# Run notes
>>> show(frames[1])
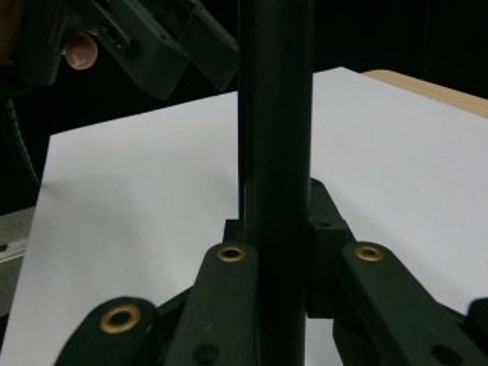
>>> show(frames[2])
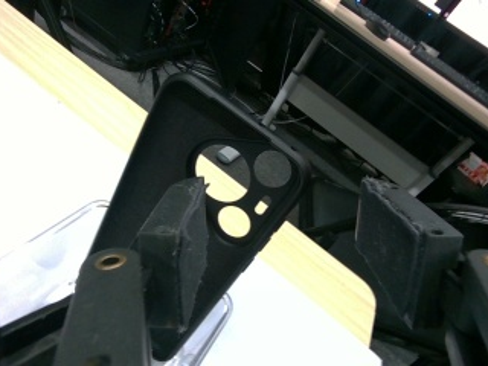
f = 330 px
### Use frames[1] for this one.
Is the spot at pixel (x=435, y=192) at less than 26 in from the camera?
yes

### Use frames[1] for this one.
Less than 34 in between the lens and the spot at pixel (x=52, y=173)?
yes

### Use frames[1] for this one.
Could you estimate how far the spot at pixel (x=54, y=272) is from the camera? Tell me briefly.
Maybe 10 in.

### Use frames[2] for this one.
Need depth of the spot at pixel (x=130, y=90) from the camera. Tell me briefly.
The spot at pixel (x=130, y=90) sits about 59 in away.

